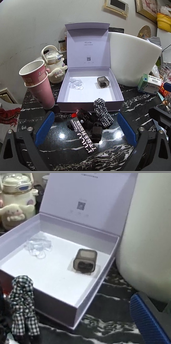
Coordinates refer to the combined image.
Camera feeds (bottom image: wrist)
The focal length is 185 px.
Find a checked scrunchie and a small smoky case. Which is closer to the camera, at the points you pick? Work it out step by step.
Checked scrunchie: at (23, 305), depth ≈ 25.5 cm
Small smoky case: at (86, 260), depth ≈ 36.3 cm
Comparison: 25.5 < 36.3
Closer: checked scrunchie
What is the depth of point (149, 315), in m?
0.09
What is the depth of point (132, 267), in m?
0.35
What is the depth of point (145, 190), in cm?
30.9
